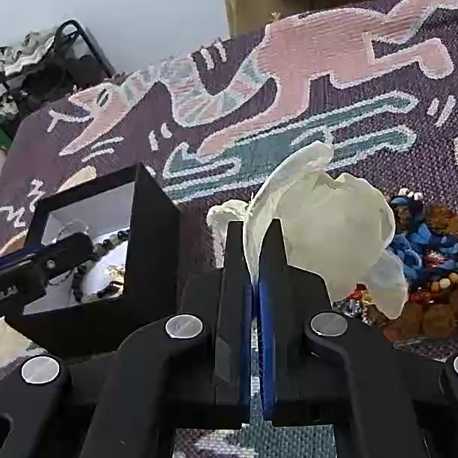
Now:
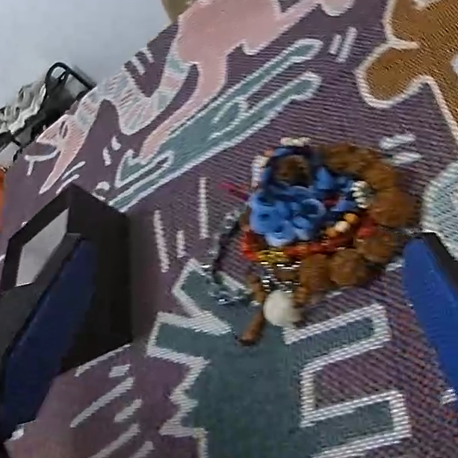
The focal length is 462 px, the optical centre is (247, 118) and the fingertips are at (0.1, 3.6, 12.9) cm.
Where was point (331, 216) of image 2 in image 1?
[436, 271]
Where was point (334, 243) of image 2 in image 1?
[432, 296]
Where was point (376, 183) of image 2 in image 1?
out of view
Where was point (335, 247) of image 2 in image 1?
[431, 300]
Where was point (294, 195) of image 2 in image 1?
[399, 243]
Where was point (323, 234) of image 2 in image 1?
[426, 286]
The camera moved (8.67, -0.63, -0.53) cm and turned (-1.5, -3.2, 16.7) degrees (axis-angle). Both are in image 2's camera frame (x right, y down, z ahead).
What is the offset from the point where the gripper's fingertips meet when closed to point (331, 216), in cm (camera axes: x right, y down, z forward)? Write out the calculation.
Match in image 1: (436, 271)
Lens distortion: too large to triangulate
Estimated depth ≈ 21.3 cm
Right of the camera ≈ 4.0 cm
Down from the camera ≈ 4.6 cm
From the fingertips = (right, down, depth) - fingertips = (4.0, 4.6, 21.3) - (0.1, 3.6, 12.9) = (3.9, 1.0, 8.4) cm
Between the fingers? no
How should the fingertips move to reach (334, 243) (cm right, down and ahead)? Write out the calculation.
Match in image 1: (432, 296)
Lens distortion: too large to triangulate
Estimated depth ≈ 21.4 cm
Right of the camera ≈ 4.2 cm
Down from the camera ≈ 6.0 cm
From the fingertips = (right, down, depth) - fingertips = (4.2, 6.0, 21.4) - (0.1, 3.6, 12.9) = (4.1, 2.4, 8.5) cm
Between the fingers? no
